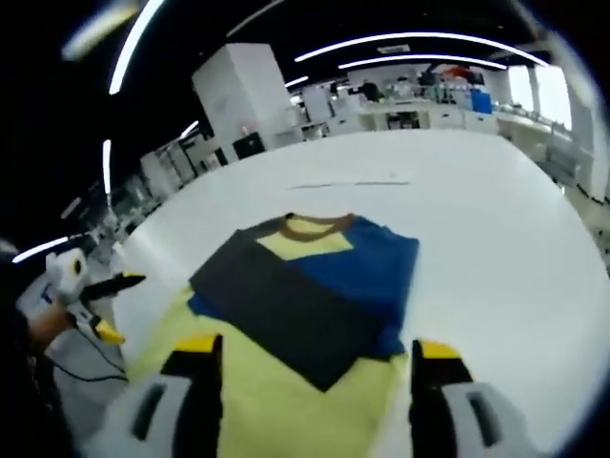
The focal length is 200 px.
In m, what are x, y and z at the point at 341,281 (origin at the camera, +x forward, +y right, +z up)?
(0.223, 0.032, -0.040)

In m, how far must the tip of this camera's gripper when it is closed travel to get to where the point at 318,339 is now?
0.059

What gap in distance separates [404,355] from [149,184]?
19.140ft

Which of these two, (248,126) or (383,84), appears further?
(383,84)

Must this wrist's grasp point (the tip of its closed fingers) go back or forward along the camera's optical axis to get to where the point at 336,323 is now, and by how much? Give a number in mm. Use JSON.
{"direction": "forward", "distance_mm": 55}

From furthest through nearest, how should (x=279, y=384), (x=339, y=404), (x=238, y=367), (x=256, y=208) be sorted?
(x=256, y=208)
(x=238, y=367)
(x=279, y=384)
(x=339, y=404)

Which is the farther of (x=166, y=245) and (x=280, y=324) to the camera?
(x=166, y=245)

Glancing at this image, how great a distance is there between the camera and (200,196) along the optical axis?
34.28 inches

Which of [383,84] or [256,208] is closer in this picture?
[256,208]

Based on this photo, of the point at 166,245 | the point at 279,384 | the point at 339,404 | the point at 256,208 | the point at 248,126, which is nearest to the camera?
the point at 339,404

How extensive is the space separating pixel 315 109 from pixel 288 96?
1.160 metres

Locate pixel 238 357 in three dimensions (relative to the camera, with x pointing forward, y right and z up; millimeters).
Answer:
(185, -82, -123)

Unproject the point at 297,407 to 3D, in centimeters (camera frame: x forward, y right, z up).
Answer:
(13.1, -1.3, -14.0)

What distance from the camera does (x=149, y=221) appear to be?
1.062 metres

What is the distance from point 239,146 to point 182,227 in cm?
229.0

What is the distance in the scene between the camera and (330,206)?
36.8 centimetres

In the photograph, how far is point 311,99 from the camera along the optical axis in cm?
195.4

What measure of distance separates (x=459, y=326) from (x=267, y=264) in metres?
0.255

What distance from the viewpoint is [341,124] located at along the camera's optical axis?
2005 millimetres

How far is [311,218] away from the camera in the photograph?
348 mm

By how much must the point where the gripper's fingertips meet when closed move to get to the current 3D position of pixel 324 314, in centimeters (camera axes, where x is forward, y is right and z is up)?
(6.8, 0.0, -1.5)

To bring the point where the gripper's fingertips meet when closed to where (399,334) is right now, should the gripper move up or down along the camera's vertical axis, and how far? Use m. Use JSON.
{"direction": "down", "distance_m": 0.021}

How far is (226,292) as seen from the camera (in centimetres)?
26.2

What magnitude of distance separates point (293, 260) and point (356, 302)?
11.6 centimetres

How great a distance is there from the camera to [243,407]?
0.450 ft

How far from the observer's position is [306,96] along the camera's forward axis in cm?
193.8

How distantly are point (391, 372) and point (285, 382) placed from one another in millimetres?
95
